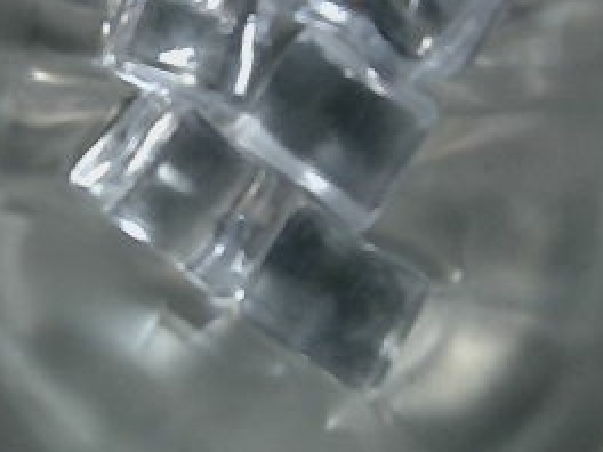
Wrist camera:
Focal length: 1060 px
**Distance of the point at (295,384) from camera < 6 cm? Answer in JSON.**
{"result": false}

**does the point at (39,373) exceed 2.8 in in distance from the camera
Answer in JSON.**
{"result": true}

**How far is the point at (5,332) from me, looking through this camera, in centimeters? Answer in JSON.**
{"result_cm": 14.8}

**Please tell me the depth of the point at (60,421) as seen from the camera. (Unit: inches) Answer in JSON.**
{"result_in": 5.7}

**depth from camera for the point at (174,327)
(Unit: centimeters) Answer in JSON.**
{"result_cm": 15.8}

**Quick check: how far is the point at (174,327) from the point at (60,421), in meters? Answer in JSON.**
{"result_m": 0.023}

